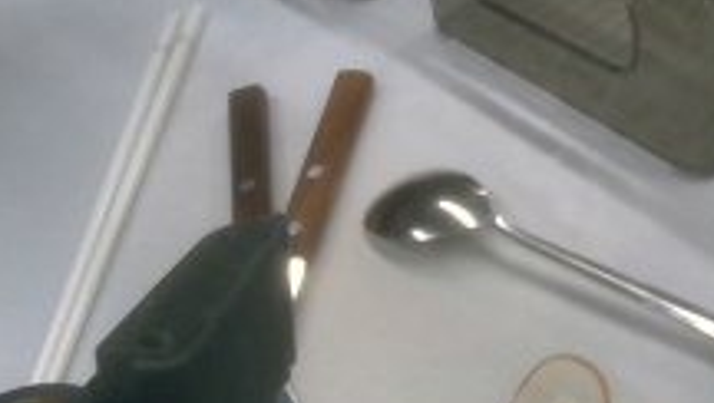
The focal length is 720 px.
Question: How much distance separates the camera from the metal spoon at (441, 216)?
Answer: Estimated at 247 millimetres.

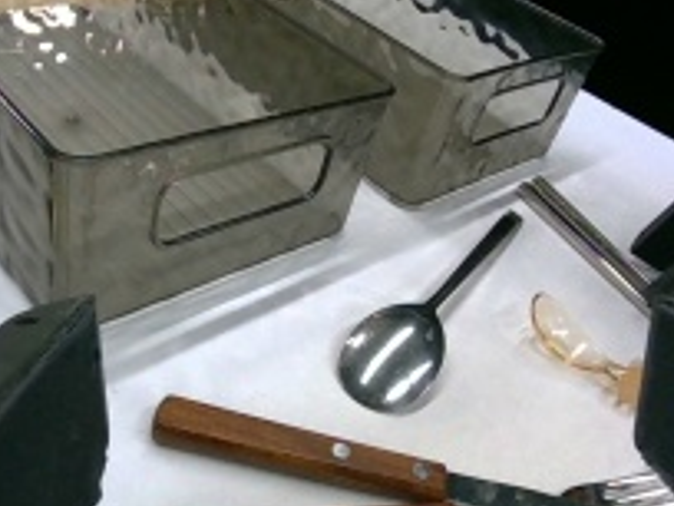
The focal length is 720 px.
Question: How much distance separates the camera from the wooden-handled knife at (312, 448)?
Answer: Estimated at 232 millimetres.

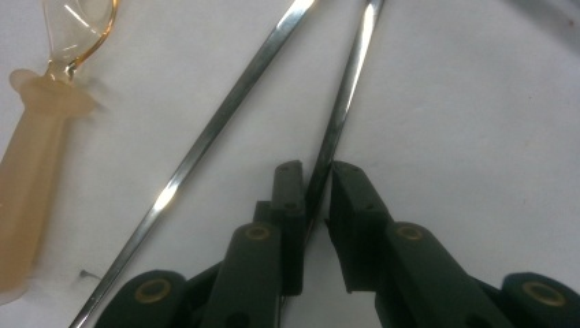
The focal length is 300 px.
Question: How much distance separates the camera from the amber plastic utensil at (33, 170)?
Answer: Estimated at 100 millimetres.

